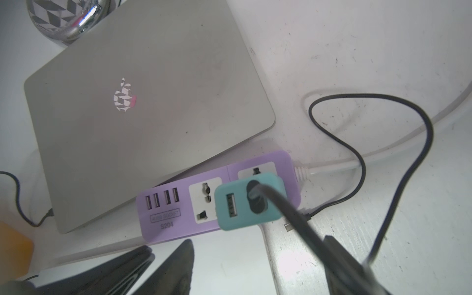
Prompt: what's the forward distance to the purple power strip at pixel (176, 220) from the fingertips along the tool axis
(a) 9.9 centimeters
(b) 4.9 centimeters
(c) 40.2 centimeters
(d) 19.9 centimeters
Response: (b)

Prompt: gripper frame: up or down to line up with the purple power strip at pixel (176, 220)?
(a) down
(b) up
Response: (a)

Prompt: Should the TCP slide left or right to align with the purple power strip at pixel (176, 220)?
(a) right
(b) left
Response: (b)

